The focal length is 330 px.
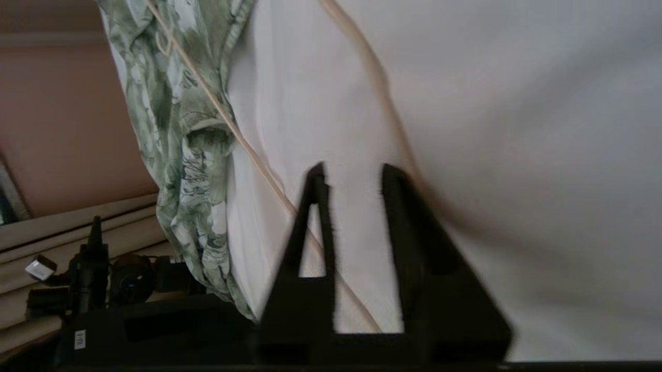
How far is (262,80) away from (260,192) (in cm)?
8.0

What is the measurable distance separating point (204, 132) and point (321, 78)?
153 millimetres

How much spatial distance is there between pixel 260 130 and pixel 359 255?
0.09m

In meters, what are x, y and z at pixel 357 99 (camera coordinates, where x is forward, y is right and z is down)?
(0.116, 0.009, -0.031)

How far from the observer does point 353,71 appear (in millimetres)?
112

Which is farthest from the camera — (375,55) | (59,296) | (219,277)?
(59,296)

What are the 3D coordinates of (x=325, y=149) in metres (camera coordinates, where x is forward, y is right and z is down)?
(0.141, -0.002, -0.016)

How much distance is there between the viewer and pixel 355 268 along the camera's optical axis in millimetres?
152

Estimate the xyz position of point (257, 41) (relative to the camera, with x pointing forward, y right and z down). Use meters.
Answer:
(0.160, -0.036, -0.071)

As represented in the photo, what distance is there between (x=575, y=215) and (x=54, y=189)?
1.27 m

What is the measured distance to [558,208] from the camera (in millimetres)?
80

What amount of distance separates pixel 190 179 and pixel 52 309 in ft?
1.43

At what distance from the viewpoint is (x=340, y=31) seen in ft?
0.36

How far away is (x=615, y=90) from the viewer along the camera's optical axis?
0.06 meters

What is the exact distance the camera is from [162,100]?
38.9 centimetres

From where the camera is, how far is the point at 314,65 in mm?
126

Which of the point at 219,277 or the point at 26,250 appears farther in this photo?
the point at 26,250

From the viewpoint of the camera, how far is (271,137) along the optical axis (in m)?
0.18

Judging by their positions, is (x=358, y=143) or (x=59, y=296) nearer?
(x=358, y=143)

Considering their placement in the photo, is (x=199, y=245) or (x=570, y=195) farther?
(x=199, y=245)

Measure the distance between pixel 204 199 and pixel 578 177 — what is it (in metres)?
0.36

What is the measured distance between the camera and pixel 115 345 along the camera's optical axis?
419 millimetres

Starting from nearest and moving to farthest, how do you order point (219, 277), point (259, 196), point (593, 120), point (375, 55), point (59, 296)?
1. point (593, 120)
2. point (375, 55)
3. point (259, 196)
4. point (219, 277)
5. point (59, 296)
